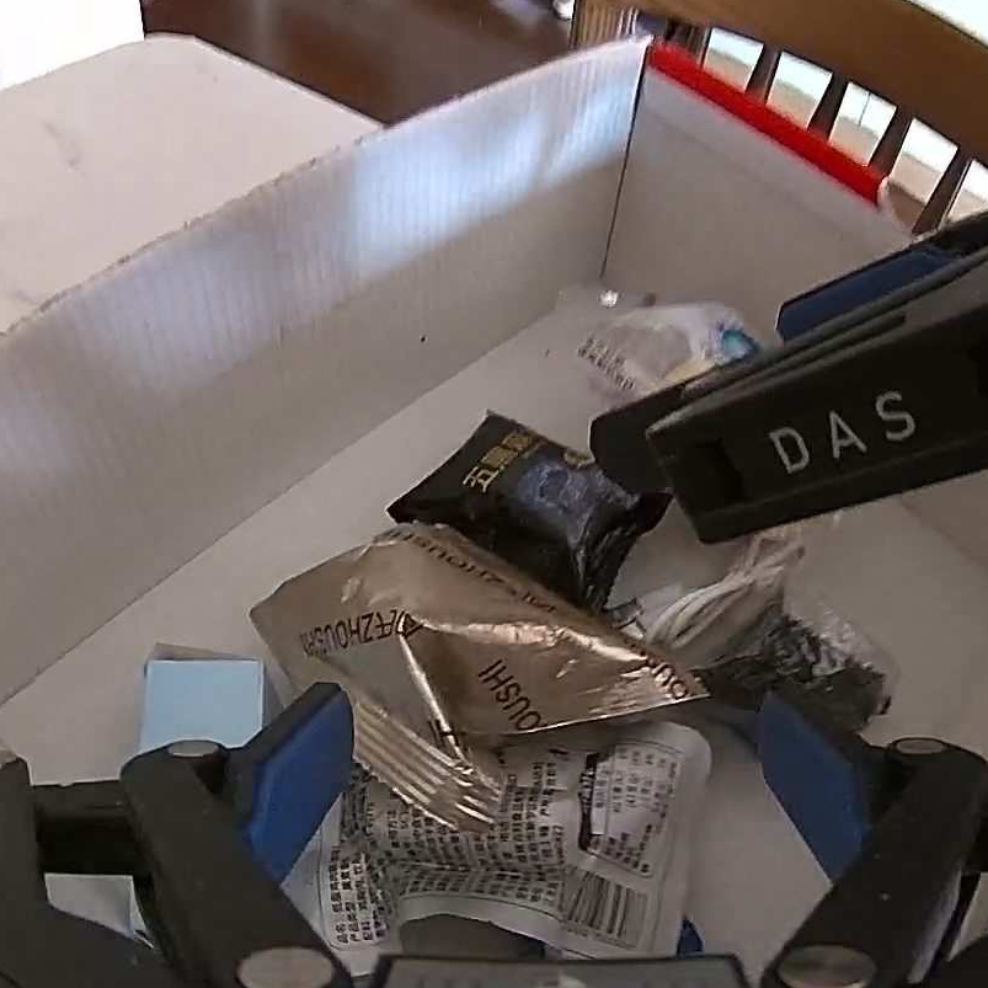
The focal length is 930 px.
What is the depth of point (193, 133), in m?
0.395
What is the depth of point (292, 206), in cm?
21.2
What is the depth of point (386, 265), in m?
0.255
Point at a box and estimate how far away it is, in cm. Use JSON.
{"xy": [199, 350], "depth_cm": 21.6}
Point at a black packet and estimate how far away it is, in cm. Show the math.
Location: (544, 497)
Edge pixels: (443, 465), (626, 555)
Apparent span = √((626 - 443)² + (555 - 465)²) = 204 px
Real span ≈ 5.8 cm
Distance from the camera = focal length · real span / apparent span = 930 · 5.8 / 204 = 26.4 cm
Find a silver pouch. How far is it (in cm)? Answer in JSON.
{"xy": [470, 645], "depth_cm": 19.9}
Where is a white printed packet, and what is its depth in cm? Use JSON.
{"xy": [519, 854], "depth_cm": 19.7}
